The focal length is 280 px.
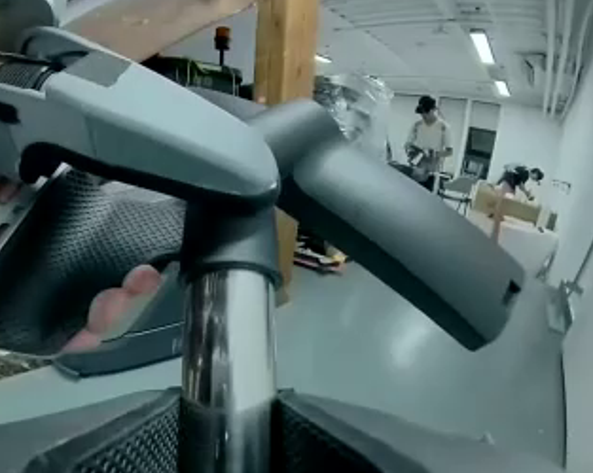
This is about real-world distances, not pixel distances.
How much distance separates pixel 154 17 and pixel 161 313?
0.896m

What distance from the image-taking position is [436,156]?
10.573 feet

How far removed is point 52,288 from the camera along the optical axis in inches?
3.31

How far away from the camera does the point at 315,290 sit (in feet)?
4.839

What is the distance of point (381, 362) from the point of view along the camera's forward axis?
1033 mm

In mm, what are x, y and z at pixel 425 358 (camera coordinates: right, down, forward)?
(529, 477, 1084)

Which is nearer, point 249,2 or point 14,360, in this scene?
point 14,360

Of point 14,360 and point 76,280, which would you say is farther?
point 14,360

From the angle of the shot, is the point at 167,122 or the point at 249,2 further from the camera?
the point at 249,2

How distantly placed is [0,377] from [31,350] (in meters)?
0.990

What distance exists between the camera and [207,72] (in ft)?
4.105

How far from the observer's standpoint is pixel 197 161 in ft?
0.252

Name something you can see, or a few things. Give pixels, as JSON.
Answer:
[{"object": "chrome wand", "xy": [226, 379]}, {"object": "nozzle", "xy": [396, 226]}]

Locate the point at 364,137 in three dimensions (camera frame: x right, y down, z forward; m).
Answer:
(0.377, -0.531, 1.523)

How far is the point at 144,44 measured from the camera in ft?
2.117

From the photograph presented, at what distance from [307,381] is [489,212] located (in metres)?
6.788

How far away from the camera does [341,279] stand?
1.642 meters

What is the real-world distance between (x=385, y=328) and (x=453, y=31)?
4238 mm
